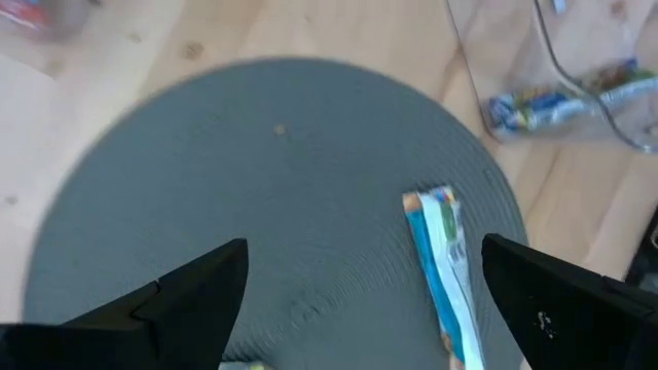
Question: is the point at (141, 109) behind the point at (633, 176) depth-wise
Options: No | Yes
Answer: No

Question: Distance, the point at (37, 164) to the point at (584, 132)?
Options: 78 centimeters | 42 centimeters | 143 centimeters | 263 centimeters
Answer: 42 centimeters

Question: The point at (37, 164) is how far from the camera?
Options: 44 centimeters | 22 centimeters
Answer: 22 centimeters

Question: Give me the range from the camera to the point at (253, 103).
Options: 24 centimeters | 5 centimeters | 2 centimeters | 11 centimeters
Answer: 24 centimeters

